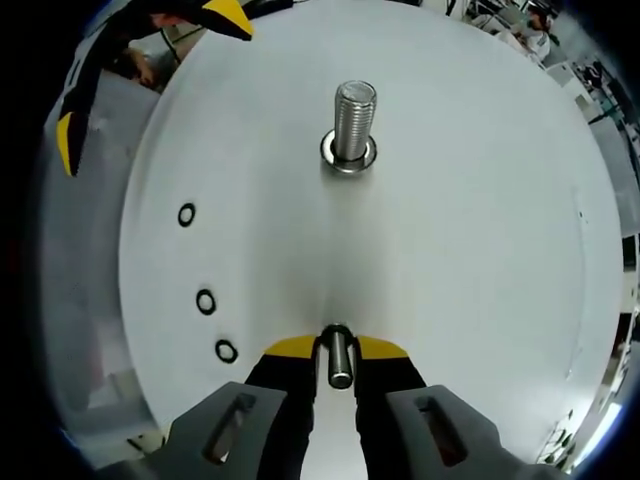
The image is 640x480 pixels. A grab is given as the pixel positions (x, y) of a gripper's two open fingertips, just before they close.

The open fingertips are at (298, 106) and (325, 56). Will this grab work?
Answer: No

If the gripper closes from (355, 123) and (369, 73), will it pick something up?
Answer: No

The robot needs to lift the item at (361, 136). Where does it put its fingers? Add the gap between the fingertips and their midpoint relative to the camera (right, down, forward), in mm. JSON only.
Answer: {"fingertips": [[313, 128], [387, 138]], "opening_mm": 41, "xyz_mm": [13, -61, 104]}

